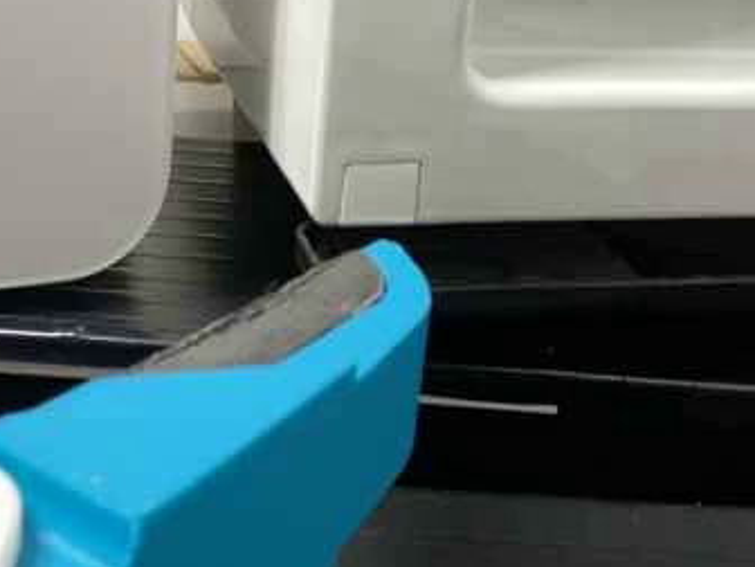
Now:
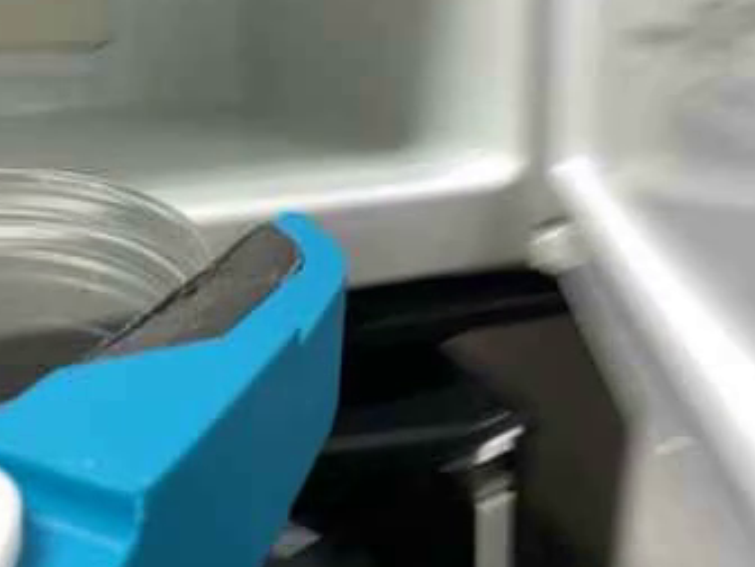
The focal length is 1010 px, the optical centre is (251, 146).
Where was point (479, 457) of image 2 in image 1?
out of view
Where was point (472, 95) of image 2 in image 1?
out of view
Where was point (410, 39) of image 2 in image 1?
out of view
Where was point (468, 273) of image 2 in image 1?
out of view
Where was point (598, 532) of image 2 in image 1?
out of view
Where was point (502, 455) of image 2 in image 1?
out of view
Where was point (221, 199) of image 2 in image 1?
out of view
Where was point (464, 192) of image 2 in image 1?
out of view
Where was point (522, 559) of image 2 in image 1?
out of view
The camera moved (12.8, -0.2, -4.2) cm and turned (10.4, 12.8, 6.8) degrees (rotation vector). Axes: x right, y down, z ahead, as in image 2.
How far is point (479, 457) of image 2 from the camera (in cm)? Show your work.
Same point in image 1: out of view, so can't triangulate
Depth: about 34.9 cm
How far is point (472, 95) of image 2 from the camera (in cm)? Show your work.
Same point in image 1: out of view, so can't triangulate
Depth: about 39.3 cm
